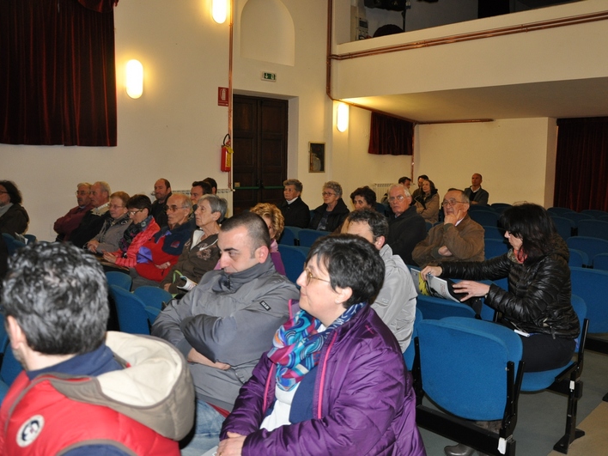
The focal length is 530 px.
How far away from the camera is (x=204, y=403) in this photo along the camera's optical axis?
208 cm

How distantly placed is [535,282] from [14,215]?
5263 mm

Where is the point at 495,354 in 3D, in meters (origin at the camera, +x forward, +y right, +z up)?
(2.23, 0.82, -0.54)

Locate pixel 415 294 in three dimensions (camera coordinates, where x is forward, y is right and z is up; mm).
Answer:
(2666, 563, -334)

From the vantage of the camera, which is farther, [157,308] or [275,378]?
[157,308]

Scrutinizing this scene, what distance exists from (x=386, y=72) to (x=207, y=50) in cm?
314

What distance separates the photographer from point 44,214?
23.5ft

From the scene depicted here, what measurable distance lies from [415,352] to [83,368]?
1.80 m

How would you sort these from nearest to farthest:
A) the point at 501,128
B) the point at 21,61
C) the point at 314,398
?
the point at 314,398 → the point at 21,61 → the point at 501,128

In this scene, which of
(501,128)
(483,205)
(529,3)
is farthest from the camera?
(529,3)

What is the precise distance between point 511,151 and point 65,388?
39.9 ft

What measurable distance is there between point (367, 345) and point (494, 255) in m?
4.15

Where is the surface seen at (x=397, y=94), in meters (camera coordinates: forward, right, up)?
(9.42, 1.66, 2.37)

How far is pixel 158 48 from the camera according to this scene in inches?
318

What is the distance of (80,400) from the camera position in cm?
105

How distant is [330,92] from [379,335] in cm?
948

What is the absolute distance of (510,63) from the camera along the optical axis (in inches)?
311

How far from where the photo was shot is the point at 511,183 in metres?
11.9

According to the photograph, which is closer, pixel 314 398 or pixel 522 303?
pixel 314 398

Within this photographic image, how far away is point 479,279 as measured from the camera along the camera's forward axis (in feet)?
11.1

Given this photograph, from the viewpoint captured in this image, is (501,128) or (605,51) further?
(501,128)

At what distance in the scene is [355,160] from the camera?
1161 cm

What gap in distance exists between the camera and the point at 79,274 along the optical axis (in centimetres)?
111
